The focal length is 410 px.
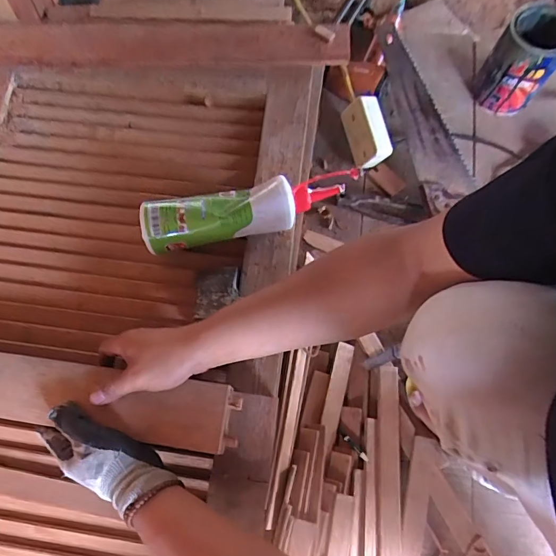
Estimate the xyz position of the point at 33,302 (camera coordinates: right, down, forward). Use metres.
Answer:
(-0.321, 0.033, 0.498)

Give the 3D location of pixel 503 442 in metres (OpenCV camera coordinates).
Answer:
(0.164, 0.123, 0.306)

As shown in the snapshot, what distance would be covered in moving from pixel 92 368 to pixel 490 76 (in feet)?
2.74

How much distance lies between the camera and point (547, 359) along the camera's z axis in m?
0.28

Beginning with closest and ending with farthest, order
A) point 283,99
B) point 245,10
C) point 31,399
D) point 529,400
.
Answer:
point 529,400, point 31,399, point 283,99, point 245,10

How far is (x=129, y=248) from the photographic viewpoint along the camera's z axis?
1.748 feet

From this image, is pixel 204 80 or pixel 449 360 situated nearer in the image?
pixel 449 360

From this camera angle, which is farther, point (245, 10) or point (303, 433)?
point (245, 10)

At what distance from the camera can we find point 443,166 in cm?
77.3

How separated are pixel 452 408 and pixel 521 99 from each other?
0.73 metres

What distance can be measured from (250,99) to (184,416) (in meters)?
0.47

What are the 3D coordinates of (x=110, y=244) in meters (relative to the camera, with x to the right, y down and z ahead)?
(-0.227, -0.042, 0.535)

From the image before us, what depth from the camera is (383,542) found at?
54.9cm

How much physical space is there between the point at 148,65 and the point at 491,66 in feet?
1.97

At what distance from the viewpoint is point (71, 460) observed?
348mm

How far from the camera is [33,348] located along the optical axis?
47.5 centimetres

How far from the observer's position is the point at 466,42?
0.95m

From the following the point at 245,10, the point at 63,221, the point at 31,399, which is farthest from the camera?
the point at 245,10

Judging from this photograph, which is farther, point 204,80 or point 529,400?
point 204,80

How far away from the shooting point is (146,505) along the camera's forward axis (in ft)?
1.03

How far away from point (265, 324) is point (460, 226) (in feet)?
0.60

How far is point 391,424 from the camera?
62.3 centimetres

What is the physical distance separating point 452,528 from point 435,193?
20.79 inches
